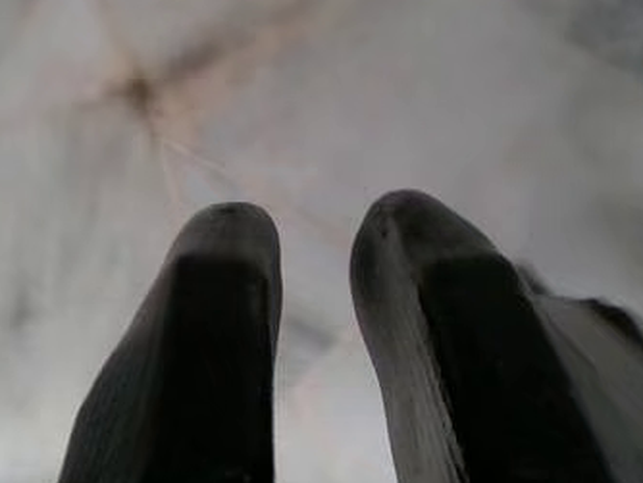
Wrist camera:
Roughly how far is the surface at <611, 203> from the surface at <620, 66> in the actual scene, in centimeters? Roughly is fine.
11 cm
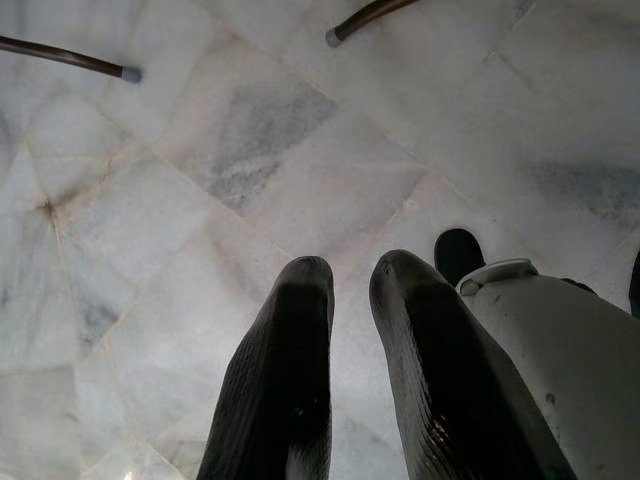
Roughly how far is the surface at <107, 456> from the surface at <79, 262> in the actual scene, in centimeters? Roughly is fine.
39 cm
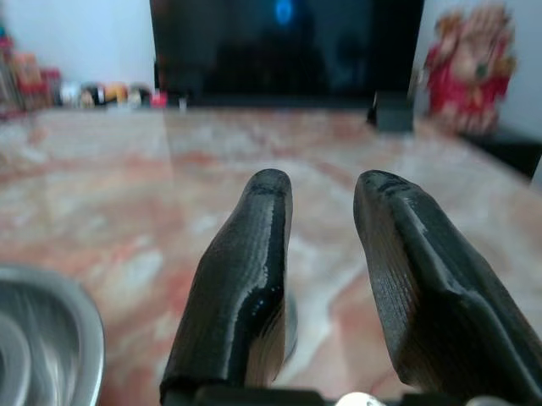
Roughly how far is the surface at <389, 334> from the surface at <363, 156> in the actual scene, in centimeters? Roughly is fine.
42 cm
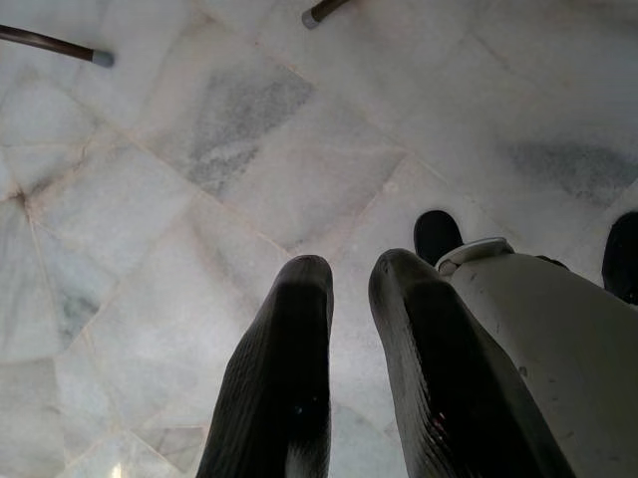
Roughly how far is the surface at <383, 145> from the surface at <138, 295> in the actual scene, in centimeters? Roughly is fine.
52 cm
